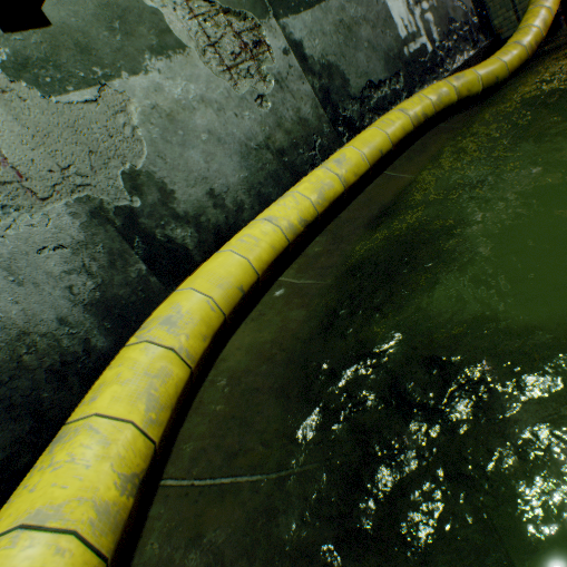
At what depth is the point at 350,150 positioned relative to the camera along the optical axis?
3.57 meters

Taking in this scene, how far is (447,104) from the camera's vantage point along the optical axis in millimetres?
4203

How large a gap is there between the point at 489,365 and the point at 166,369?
1.55 meters

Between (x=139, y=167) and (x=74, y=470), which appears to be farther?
(x=139, y=167)

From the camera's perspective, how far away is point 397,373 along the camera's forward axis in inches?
67.4

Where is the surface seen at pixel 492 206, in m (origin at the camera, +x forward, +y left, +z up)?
(2.67, -1.67, 0.61)

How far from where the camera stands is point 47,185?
6.97 feet

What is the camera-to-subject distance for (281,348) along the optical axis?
7.57ft

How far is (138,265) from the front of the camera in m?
2.44

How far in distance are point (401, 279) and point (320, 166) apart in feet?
5.56

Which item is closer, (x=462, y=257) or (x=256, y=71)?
(x=462, y=257)

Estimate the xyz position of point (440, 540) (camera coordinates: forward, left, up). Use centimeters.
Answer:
(108, -47, -76)

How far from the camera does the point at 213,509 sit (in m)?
1.53

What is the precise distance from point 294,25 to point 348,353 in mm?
3607

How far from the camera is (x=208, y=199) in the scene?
301 cm

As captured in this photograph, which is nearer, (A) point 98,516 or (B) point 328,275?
(A) point 98,516

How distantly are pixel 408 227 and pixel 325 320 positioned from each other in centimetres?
117

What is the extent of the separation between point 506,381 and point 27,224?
2.48m

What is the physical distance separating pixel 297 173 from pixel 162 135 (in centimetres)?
143

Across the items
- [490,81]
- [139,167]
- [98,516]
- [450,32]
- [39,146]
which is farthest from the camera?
[450,32]

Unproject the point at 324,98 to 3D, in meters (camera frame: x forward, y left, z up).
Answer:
(3.92, -0.48, 2.13)

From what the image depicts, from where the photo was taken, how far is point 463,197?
2.82m

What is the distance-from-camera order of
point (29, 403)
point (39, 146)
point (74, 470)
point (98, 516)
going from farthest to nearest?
point (39, 146), point (29, 403), point (74, 470), point (98, 516)
